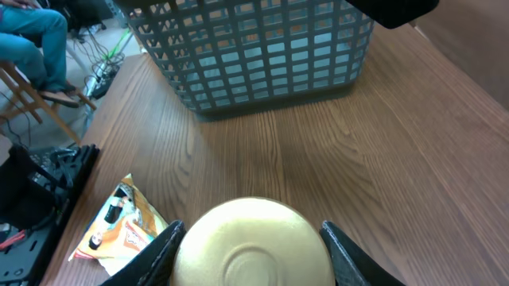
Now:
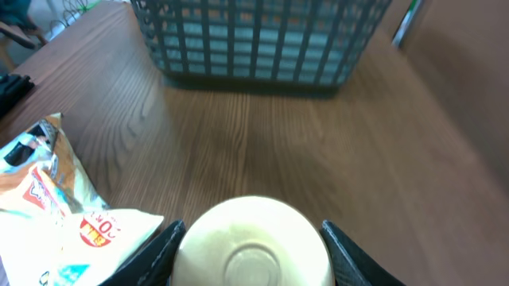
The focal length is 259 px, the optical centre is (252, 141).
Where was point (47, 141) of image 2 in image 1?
[129, 199]
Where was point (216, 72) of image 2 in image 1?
[239, 100]
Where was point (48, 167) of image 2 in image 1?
[136, 219]
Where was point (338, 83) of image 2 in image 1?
[351, 79]
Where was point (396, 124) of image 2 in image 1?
[418, 101]
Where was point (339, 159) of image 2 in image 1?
[369, 151]
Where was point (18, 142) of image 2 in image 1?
[110, 205]
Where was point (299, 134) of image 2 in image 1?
[326, 136]
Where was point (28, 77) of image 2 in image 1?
[93, 145]
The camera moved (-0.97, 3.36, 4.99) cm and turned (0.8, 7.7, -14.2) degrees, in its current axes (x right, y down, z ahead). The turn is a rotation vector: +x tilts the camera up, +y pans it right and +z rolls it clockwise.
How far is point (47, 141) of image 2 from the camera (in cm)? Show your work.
Same point in image 1: (129, 199)
Lens distortion: small
Corrected for the turn = (129, 199) rotated by (-0.8, -7.7, 14.2) degrees = (71, 168)
Shift in y = 168 − 141 = 27 px
Pixels from centre = 168 − 141 = 27 px
Depth = (focal length × move down − pixels from centre × move ahead) ÷ shift = (259 × 3.36 − 27 × 4.99) ÷ 27 = (870.24 − 134.73) ÷ 27 = 735.51 ÷ 27 = 27.2 cm
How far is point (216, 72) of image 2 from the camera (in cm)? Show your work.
Same point in image 1: (239, 100)
Lens distortion: small
Corrected for the turn = (239, 100) rotated by (-0.8, -7.7, 14.2) degrees = (214, 97)
Shift in y = 97 − 72 = 25 px
Pixels from centre = 97 − 141 = -44 px
Depth = (focal length × move down − pixels from centre × move ahead) ÷ shift = (259 × 3.36 − (-44) × 4.99) ÷ 25 = (870.24 − (-219.56)) ÷ 25 = 1089.8 ÷ 25 = 43.6 cm
